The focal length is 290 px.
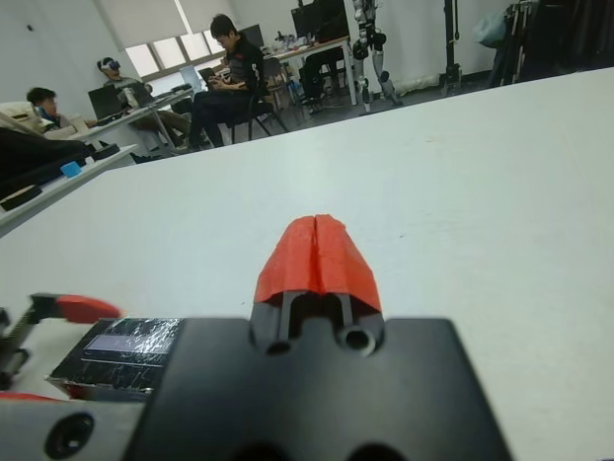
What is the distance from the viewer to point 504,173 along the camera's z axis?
11.47 inches

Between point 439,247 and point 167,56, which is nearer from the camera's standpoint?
point 439,247

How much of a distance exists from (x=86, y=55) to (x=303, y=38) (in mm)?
2328

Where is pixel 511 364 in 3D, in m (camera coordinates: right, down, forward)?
(0.106, 0.069, 0.145)

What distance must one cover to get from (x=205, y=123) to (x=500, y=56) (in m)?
2.41

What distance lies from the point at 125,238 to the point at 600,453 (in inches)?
20.11

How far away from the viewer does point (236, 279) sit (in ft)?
0.90

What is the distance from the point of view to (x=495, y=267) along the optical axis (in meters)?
0.20

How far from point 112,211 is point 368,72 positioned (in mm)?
3046

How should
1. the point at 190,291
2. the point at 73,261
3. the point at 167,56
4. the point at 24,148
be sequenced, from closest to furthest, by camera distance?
the point at 190,291 → the point at 73,261 → the point at 24,148 → the point at 167,56

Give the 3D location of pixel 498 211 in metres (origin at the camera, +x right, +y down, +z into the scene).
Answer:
(0.162, -0.016, 0.247)

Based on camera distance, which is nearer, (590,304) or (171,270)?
(590,304)

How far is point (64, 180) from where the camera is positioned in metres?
1.00

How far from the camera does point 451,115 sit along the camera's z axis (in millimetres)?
468

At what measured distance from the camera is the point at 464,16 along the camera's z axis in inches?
99.23

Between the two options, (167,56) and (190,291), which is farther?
(167,56)

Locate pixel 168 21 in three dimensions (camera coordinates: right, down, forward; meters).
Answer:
(-1.794, -2.705, 3.993)

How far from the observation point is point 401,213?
0.28 meters

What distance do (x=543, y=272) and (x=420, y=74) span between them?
3.29 metres

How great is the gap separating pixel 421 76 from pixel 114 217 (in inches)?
125.18

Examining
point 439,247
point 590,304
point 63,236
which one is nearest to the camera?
point 590,304

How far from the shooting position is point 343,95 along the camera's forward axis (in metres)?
3.88

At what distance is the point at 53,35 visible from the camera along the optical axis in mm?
2991
